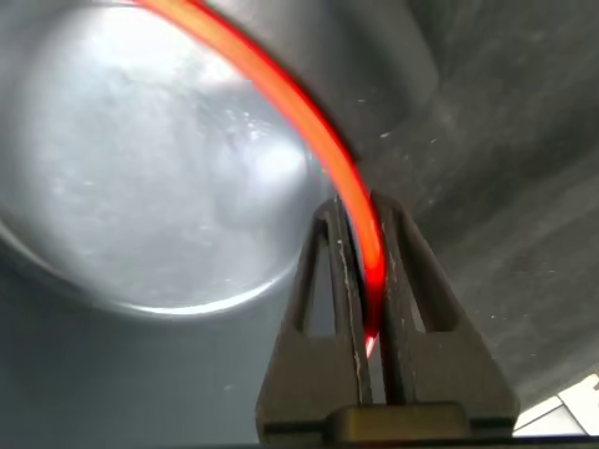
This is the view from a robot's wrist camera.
| farther from viewpoint the point at [525, 427] vs the red bowl seen at [306, 112] | The point at [525, 427] |
| 3D distance between the red bowl seen at [306, 112] and the point at [130, 213] | 9.5 centimeters |
| farther from camera (the point at [444, 414] vs the point at [76, 206]) | The point at [76, 206] |
| the point at [147, 19] to the point at [444, 414] dist | 12.6 centimeters |
| depth to the point at [147, 19] | 11.9 centimeters |
| camera-to-point at [124, 222] distance | 15.9 centimeters |
| distance from the point at [263, 294] to the point at [76, 206] | 7.9 centimeters |
| the point at [263, 294] z-depth | 16.9 centimeters |
